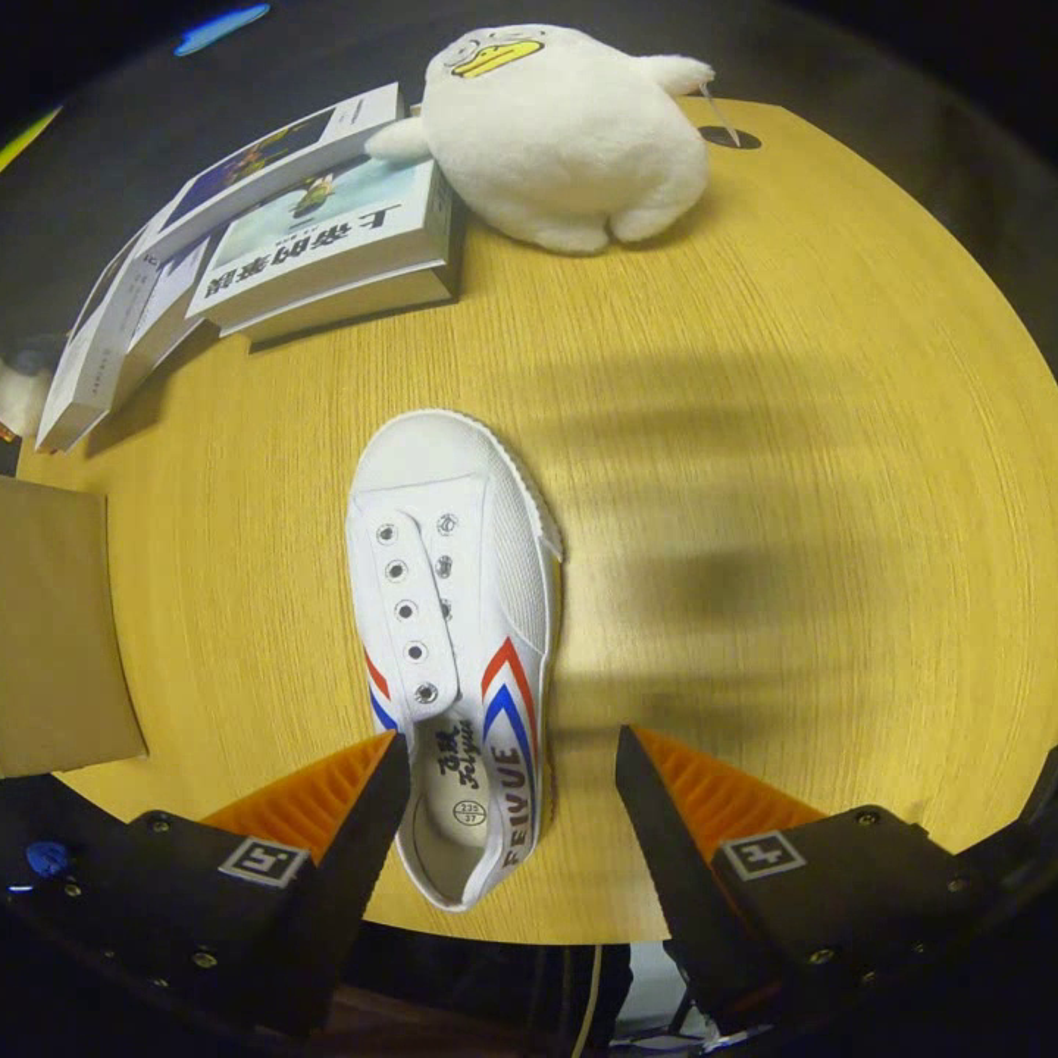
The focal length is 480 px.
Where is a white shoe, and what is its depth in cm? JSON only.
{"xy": [450, 531], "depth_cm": 18.6}
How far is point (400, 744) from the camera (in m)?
0.140
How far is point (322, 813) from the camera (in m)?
0.091
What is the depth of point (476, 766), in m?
0.171
